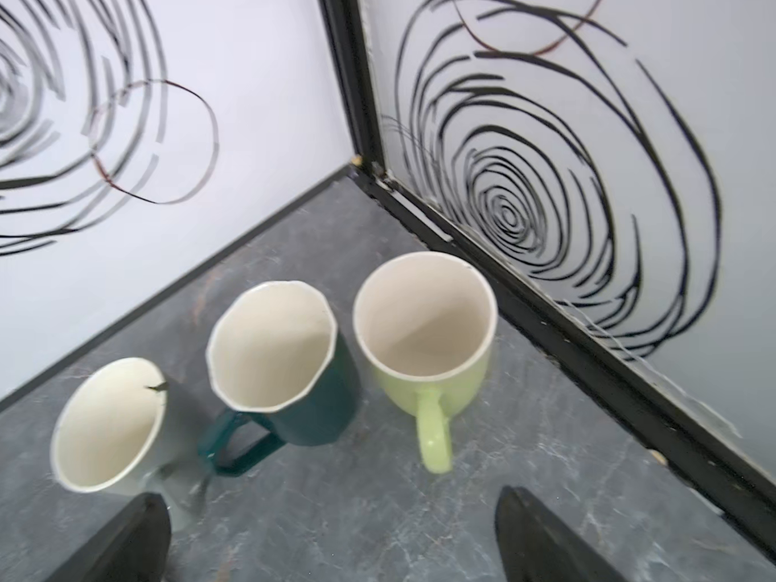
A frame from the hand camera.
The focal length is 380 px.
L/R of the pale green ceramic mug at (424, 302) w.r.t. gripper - right
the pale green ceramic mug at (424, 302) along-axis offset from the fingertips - 17.4 centimetres
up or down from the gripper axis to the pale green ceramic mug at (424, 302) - down
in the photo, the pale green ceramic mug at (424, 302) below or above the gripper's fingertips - above
